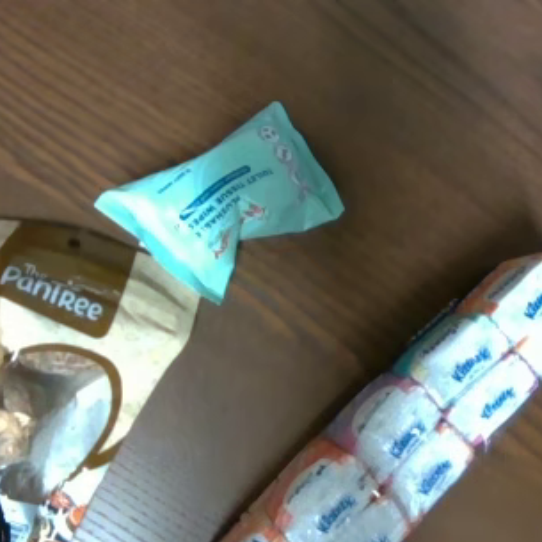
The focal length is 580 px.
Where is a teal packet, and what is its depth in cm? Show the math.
Location: (249, 192)
Edge pixels: (151, 254), (308, 149)
Size in the image = sqrt((308 - 151)^2 + (254 - 149)^2) = 189 px
Physical size ≈ 11.5 cm
Distance = focal length * physical size / size in the image = 580 * 11.5 / 189 = 35.3 cm
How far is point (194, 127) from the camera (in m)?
0.366
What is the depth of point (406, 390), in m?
0.315
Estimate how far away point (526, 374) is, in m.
0.319
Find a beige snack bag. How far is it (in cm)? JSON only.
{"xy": [68, 311], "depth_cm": 31.0}
